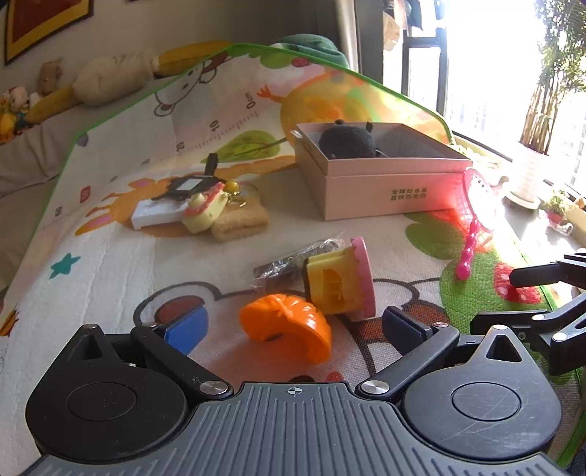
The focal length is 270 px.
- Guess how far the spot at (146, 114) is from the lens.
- 64.2 cm
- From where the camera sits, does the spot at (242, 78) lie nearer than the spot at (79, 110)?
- yes
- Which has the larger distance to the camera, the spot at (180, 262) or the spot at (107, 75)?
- the spot at (107, 75)
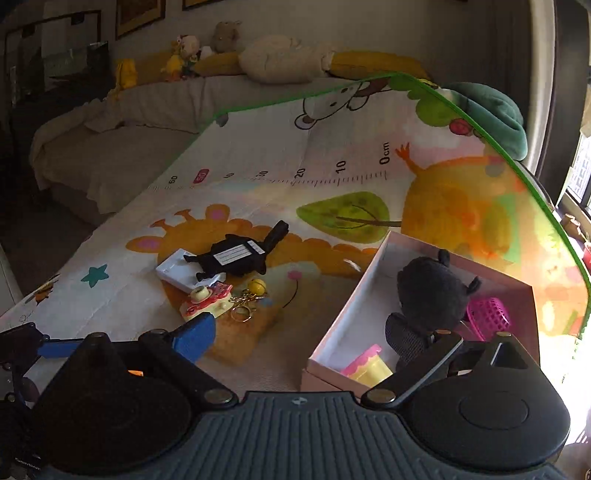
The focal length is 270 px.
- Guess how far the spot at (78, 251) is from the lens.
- 59.4 cm
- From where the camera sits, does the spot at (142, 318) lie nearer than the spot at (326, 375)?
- no
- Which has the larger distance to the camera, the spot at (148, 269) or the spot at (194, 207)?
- the spot at (194, 207)
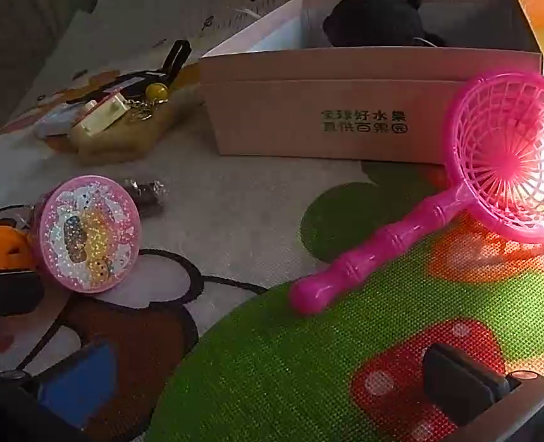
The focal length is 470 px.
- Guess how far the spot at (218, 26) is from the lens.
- 67.7 cm
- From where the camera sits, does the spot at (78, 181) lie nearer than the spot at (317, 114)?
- yes
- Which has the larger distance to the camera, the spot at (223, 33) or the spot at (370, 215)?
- the spot at (223, 33)
